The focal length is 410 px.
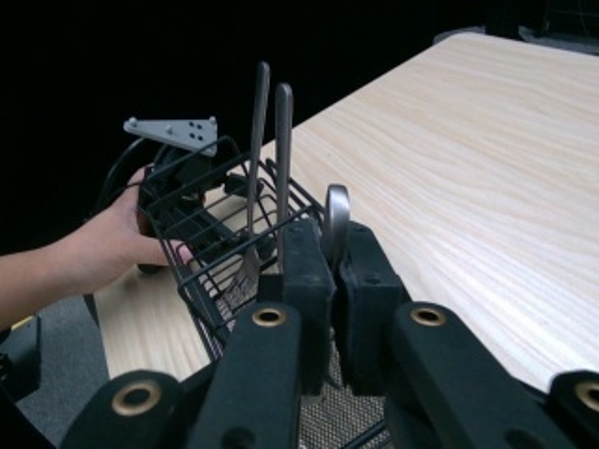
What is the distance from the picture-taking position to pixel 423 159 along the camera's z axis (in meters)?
0.422

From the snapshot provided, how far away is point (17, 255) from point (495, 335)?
380mm

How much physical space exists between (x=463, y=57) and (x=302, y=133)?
238 millimetres

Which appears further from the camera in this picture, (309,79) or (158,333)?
(309,79)

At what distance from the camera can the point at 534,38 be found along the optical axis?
5.159 feet

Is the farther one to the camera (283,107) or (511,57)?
(511,57)

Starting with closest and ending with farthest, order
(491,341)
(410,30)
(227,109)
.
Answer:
(491,341), (227,109), (410,30)

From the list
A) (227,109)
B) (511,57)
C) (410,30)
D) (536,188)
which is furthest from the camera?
(410,30)

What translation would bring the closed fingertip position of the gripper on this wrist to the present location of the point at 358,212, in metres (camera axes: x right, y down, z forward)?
(0.051, -0.018, 0.283)

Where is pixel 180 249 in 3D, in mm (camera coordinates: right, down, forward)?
(-99, 21, 336)

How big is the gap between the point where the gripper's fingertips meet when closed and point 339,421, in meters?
0.194

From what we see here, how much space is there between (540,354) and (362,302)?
23.8 cm

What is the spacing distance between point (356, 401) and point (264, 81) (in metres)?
0.211

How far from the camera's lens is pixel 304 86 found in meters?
1.238

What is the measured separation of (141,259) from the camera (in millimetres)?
346

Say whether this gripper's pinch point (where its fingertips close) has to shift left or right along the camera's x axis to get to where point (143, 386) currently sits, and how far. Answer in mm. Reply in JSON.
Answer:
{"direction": "left", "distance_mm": 28}

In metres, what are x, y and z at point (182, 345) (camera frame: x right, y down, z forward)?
(-0.100, 0.103, 0.345)

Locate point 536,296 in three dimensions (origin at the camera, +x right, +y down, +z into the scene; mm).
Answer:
(165, 50, 287)

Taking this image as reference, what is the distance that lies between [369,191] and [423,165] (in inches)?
2.44

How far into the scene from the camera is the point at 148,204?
1.144 feet

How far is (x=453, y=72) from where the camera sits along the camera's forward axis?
0.523m

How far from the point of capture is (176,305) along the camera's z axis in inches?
14.92

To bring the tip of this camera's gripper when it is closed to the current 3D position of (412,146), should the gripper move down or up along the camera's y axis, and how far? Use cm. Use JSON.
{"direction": "up", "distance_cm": 9.0}

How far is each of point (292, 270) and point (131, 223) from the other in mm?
309

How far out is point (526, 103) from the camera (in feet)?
1.434

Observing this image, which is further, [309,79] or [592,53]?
[592,53]

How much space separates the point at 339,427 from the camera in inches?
10.24
